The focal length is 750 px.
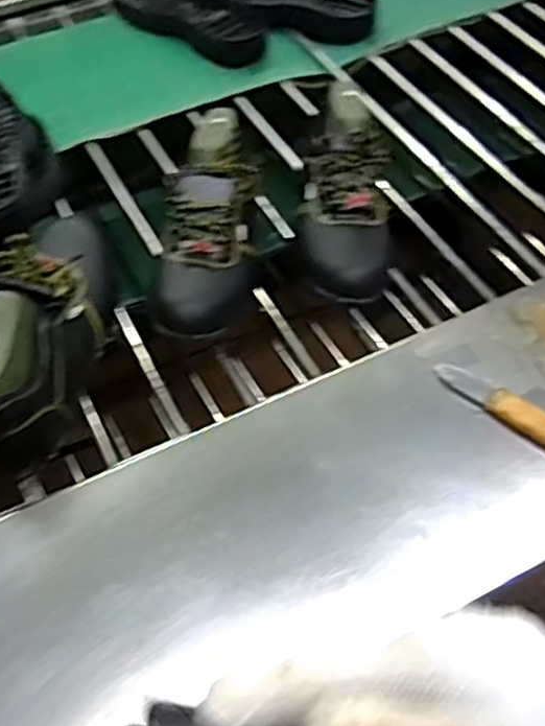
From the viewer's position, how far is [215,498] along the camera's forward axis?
23.44 inches

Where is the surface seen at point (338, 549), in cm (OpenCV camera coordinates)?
(5.1, 14.3, 56.5)

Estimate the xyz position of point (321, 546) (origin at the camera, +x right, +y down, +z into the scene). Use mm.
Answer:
(37, 141, 567)

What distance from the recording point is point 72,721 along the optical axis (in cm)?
48.5

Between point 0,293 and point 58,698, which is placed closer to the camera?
point 58,698

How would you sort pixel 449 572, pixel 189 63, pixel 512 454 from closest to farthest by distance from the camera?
1. pixel 449 572
2. pixel 512 454
3. pixel 189 63

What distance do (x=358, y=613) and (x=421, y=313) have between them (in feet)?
1.17

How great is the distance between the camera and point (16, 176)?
79.0 cm

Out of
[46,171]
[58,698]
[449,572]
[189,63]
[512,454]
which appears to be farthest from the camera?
[189,63]

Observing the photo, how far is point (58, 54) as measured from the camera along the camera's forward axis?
1.10m

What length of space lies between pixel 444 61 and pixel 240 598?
0.85 metres

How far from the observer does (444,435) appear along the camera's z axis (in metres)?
0.63

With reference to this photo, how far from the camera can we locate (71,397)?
0.66 m

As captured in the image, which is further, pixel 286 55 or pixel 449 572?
pixel 286 55

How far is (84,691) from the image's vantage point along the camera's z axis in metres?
0.50

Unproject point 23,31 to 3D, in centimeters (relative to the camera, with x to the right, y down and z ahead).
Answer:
(-36.3, -48.0, 113.0)

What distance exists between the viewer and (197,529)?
1.889 ft

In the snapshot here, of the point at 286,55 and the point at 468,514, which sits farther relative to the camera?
the point at 286,55

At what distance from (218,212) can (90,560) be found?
0.36m

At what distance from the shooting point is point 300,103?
1.00 metres

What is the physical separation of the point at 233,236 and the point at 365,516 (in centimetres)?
31.2

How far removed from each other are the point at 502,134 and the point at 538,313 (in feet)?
1.18

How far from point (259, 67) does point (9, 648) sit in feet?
2.73
